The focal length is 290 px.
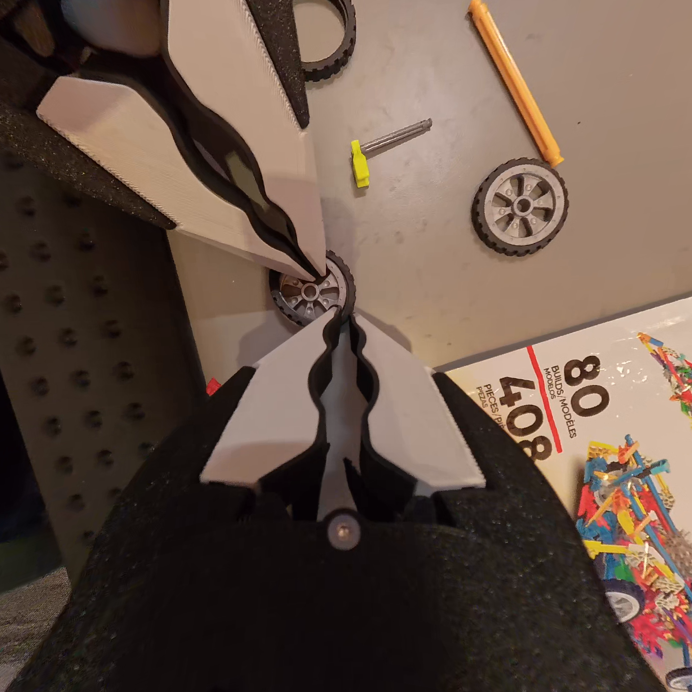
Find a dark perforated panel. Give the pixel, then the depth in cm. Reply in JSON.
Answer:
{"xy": [74, 336], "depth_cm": 14.6}

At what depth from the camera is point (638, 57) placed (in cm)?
14.0

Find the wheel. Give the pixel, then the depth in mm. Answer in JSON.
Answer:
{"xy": [310, 291], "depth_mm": 157}

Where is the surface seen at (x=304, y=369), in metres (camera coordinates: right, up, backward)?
(-0.014, -0.008, -0.095)

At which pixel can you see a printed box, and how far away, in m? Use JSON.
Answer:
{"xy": [599, 449], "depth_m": 0.154}

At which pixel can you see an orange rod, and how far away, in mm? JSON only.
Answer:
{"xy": [514, 82], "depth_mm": 139}

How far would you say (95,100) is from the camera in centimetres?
7.8

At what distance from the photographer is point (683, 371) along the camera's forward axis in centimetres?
15.1

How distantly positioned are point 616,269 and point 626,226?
0.022 metres

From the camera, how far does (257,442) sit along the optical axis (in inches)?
2.81

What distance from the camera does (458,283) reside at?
155 mm

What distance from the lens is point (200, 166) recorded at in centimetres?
10.2

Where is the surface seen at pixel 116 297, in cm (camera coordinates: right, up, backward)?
(-11.4, 2.4, -14.4)

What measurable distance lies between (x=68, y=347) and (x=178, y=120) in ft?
0.408

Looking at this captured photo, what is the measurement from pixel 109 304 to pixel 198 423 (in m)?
0.111

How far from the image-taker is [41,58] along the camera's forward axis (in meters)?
0.073

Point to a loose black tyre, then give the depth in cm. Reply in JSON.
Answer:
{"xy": [333, 48], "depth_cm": 14.6}

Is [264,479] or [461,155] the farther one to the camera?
[461,155]

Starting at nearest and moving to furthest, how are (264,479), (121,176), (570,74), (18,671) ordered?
(264,479) → (121,176) → (570,74) → (18,671)

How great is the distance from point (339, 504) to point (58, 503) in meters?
0.151

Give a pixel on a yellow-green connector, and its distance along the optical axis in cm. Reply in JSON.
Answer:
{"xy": [360, 163], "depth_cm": 14.3}

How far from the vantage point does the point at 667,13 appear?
5.42 inches

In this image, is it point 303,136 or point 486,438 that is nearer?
point 486,438
